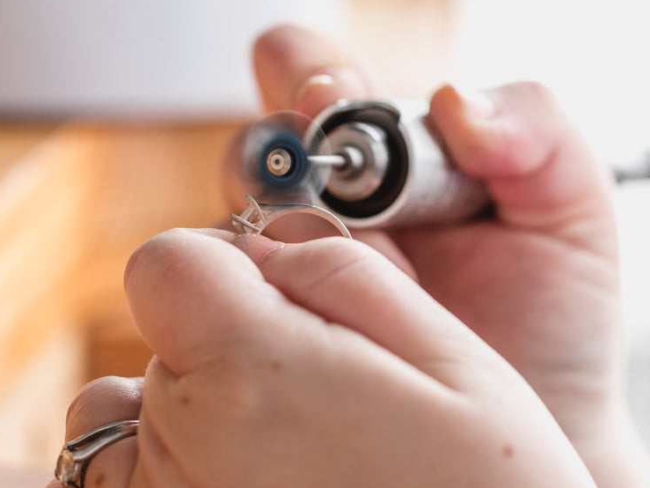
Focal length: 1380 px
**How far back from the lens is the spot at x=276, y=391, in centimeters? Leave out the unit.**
22.8

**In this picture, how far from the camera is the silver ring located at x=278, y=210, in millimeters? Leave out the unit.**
253

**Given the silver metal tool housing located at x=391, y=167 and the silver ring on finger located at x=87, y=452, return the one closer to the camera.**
silver ring on finger

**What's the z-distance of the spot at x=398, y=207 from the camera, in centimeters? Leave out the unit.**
31.4

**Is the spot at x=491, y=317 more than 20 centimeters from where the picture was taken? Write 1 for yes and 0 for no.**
1

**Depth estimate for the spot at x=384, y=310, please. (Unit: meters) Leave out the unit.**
0.236

